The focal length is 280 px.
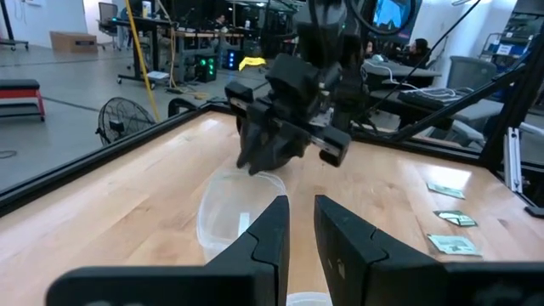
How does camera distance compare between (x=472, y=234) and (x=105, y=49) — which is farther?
(x=105, y=49)

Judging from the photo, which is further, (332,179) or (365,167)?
(365,167)

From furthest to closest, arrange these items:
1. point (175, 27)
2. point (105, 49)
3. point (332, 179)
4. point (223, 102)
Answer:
1. point (105, 49)
2. point (175, 27)
3. point (223, 102)
4. point (332, 179)

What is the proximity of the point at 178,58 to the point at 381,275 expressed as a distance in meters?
4.344

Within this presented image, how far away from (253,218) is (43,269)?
219 mm

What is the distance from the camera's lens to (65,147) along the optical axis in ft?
6.739

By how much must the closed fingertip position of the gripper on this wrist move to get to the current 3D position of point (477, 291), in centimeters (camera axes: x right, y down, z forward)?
(1.6, -0.1, -7.4)

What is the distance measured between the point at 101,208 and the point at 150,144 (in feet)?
0.679

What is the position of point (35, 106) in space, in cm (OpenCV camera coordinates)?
(-223.4, -45.8, 254.2)

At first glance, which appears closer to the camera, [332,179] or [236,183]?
[236,183]

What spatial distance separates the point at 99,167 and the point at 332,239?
447mm

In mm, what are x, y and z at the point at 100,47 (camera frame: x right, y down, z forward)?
(-3099, -1936, 4861)

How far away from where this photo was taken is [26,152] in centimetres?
191.4

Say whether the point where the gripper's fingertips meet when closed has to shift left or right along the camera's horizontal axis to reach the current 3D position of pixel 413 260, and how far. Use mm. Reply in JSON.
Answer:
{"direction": "right", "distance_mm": 19}

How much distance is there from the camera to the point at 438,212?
0.440 meters

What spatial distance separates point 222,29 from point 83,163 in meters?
4.548

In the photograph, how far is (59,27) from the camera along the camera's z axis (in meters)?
4.483

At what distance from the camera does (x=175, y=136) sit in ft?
1.886

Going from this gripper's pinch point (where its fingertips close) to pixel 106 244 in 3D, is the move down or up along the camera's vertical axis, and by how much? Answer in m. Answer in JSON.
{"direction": "down", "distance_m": 0.075}

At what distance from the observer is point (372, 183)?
1.662 feet

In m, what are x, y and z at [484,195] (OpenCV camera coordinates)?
(0.403, 0.076, 0.523)

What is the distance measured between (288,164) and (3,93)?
3.008 metres

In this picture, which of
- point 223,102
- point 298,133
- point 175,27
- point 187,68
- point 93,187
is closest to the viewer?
point 298,133

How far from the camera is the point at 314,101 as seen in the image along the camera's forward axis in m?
0.344

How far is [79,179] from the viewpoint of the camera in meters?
0.388

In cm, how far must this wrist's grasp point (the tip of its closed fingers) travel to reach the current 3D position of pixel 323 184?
37.3

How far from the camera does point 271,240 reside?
0.069 m
